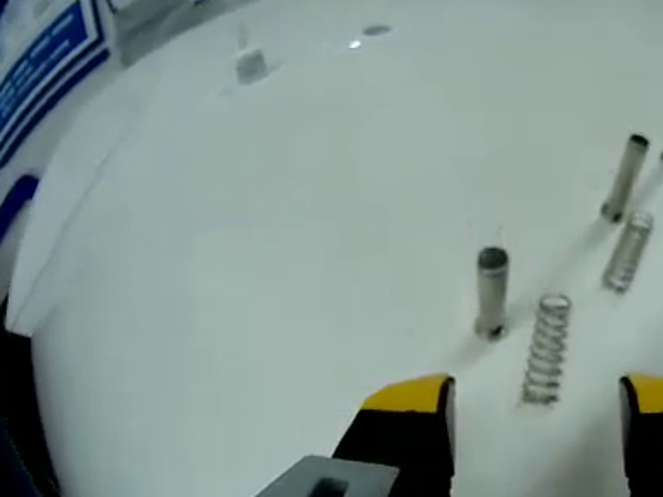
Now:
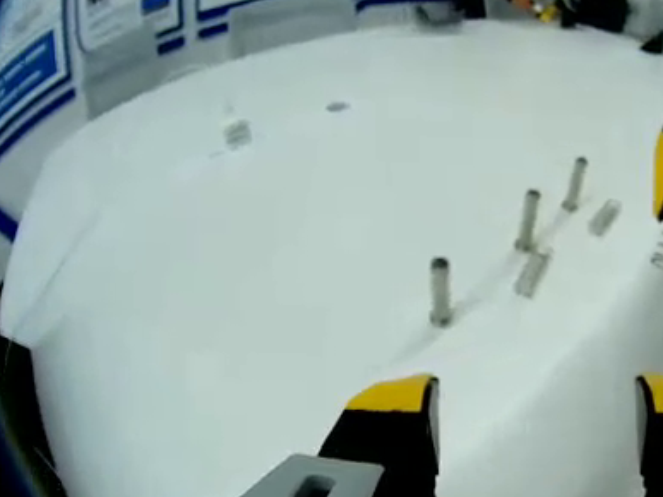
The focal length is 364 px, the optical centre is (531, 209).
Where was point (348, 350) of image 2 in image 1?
[356, 363]
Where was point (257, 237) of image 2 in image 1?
[257, 191]
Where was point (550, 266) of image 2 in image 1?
[650, 243]
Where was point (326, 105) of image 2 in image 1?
[364, 29]
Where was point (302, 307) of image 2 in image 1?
[299, 293]
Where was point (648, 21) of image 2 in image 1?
out of view
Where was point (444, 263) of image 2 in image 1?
[499, 255]
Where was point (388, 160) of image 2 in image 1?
[433, 88]
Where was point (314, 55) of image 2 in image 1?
out of view
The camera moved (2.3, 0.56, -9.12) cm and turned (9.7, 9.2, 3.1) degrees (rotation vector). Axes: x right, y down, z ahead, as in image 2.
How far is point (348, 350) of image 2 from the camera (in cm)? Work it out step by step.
Match in image 1: (356, 363)
Lens distortion: too large to triangulate
Depth by eye ≈ 20.8 cm
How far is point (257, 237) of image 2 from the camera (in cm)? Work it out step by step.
Match in image 1: (257, 191)
Lens distortion: too large to triangulate
Depth by eye ≈ 26.2 cm
